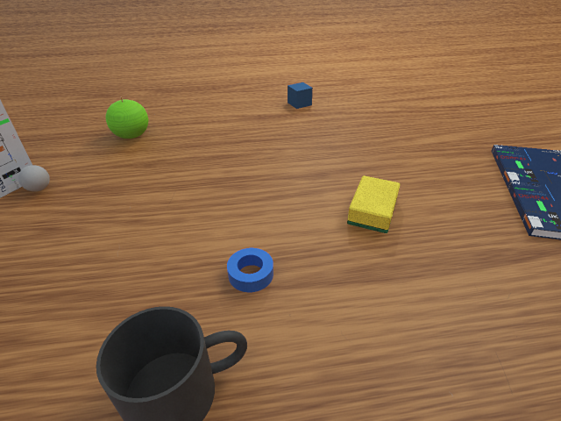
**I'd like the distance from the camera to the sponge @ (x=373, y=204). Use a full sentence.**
The sponge @ (x=373, y=204) lies at roughly 53.2 cm from the camera.

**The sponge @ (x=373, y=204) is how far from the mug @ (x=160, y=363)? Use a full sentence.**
From the mug @ (x=160, y=363) to the sponge @ (x=373, y=204) it is 33.9 cm.

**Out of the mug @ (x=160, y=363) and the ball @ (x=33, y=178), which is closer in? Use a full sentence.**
In the depth comparison of the mug @ (x=160, y=363) and the ball @ (x=33, y=178), the closer one is the mug.

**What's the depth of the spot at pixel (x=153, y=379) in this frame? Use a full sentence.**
The z-distance from the camera to the spot at pixel (x=153, y=379) is 36.3 cm.

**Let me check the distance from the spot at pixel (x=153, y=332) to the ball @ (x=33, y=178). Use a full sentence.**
The segment joining the spot at pixel (x=153, y=332) and the ball @ (x=33, y=178) has a length of 39.5 cm.

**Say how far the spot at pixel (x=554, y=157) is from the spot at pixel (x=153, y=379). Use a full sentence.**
A string stretched from the spot at pixel (x=554, y=157) to the spot at pixel (x=153, y=379) would measure 72.6 cm.

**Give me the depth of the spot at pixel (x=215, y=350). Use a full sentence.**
The distance between the camera and the spot at pixel (x=215, y=350) comes out to 39.1 cm.

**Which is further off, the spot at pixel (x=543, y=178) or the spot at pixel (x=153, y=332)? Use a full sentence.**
Between the spot at pixel (x=543, y=178) and the spot at pixel (x=153, y=332), the one lying at greater depth is the spot at pixel (x=543, y=178).

